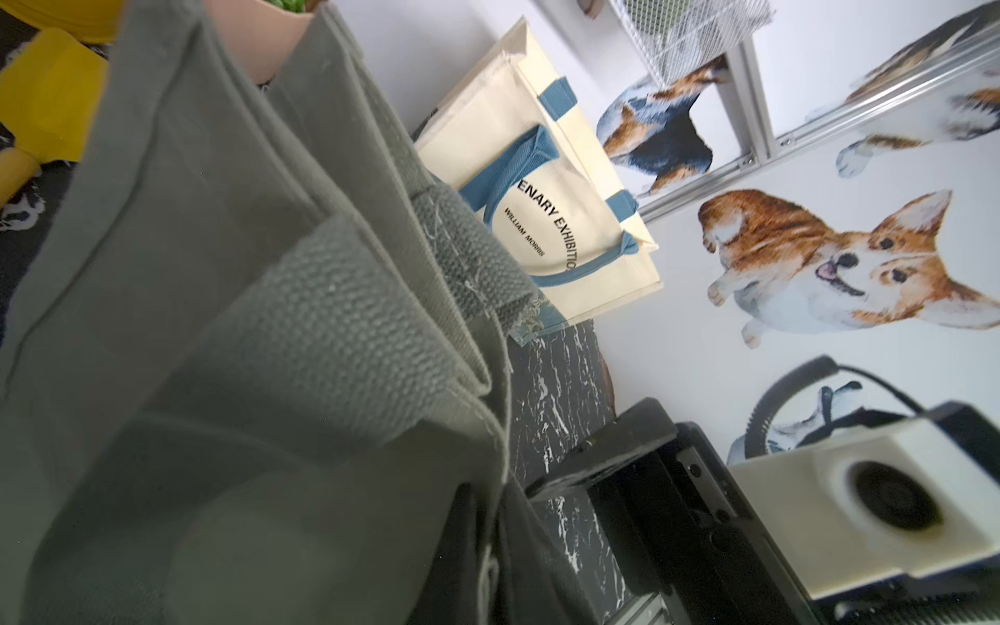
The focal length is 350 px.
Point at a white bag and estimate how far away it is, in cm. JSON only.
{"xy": [508, 141], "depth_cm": 36.6}
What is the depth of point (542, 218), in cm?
43.0
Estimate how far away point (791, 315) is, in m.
0.650
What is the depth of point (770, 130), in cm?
64.0
